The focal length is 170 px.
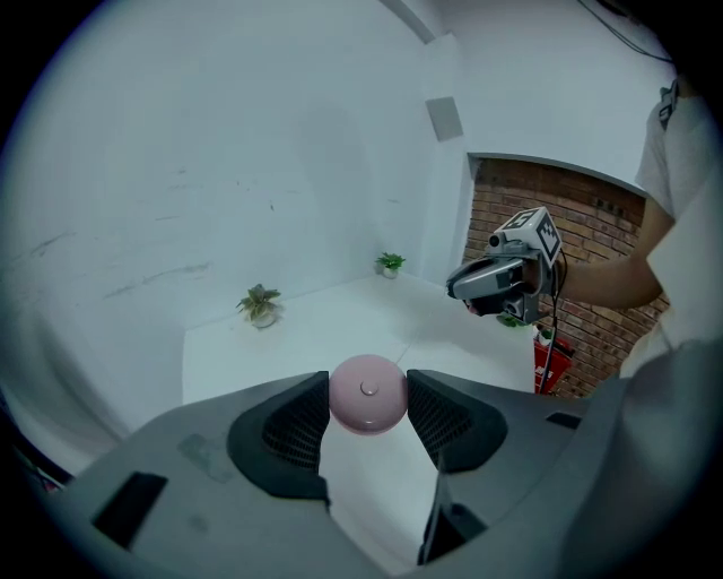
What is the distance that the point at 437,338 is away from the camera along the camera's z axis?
362 mm

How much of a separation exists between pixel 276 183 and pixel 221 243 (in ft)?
0.608

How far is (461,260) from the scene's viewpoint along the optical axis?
1.014 m

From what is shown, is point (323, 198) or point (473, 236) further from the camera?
point (473, 236)

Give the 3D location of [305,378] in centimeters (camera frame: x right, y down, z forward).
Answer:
(-3.1, 4.6, 8.1)

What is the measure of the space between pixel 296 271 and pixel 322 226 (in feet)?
0.492

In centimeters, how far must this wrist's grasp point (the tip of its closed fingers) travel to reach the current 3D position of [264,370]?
23.9

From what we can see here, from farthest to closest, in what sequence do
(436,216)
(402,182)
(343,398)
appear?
(436,216) → (402,182) → (343,398)

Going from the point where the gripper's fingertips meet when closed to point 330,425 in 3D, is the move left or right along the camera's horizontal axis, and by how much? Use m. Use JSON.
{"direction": "left", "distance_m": 0.051}

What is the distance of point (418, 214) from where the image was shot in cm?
79.7

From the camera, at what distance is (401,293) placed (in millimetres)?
568

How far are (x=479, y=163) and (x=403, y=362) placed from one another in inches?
45.20

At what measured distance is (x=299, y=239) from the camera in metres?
0.435

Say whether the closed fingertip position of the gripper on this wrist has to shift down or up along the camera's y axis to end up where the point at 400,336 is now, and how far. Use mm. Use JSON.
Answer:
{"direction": "down", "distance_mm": 49}

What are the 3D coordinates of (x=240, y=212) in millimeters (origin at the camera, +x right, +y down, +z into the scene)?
(-273, -172, 309)

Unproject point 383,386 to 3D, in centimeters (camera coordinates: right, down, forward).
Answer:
(1.1, 5.5, 9.0)

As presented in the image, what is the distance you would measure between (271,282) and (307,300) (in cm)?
11.2

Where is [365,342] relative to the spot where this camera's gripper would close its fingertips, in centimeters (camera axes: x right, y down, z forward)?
(-0.5, 5.4, 23.2)

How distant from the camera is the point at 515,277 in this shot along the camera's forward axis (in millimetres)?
180

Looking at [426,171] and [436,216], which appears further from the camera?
[436,216]

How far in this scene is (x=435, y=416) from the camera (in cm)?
6.5

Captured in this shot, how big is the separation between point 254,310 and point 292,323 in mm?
93

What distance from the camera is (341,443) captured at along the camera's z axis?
6.49 inches

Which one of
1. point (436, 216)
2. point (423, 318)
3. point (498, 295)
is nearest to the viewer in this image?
point (498, 295)

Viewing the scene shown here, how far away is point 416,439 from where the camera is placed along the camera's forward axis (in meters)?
0.172

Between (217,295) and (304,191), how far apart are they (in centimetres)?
33.5

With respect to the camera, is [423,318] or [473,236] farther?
[473,236]
